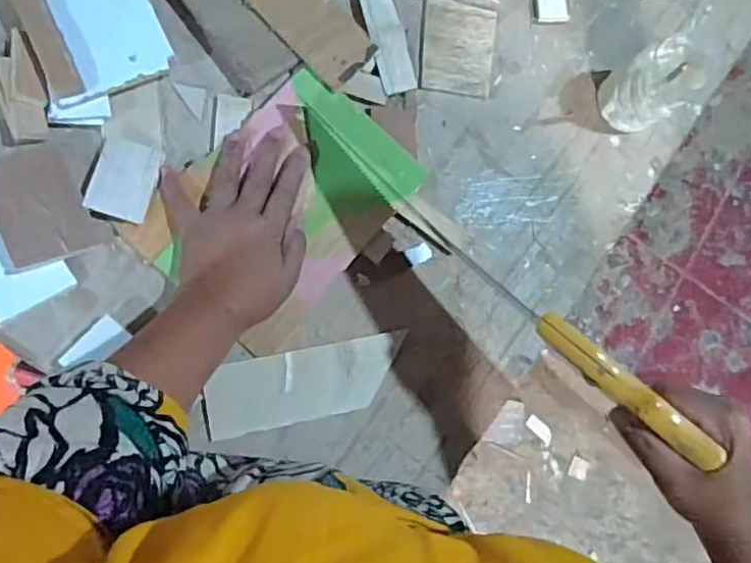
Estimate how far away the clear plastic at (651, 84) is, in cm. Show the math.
Edge pixels: (602, 119), (700, 51)
Physical span ≈ 11.4 cm
Span in pixels = √((700 - 602)² + (119 - 51)²) = 119 px
Focal length ≈ 610 px
Distance from the camera = focal length · physical span / span in pixels = 610 · 11.4 / 119 = 58.4 cm
